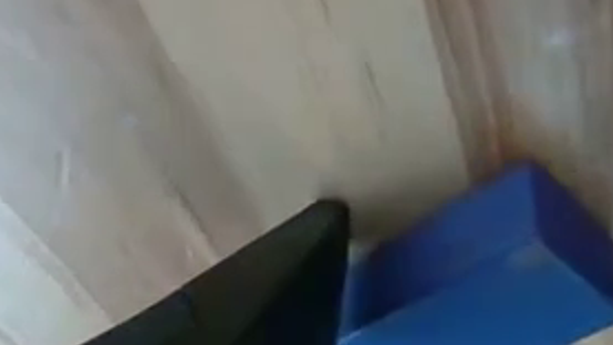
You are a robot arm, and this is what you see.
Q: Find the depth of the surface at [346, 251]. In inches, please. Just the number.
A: 4.2
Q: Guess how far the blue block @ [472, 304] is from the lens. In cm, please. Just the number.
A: 9.5
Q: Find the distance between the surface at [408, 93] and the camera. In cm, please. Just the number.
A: 8.6
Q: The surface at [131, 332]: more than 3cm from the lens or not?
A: Yes
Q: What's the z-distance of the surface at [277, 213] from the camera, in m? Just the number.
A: 0.105
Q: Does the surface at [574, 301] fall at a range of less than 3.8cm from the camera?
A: No
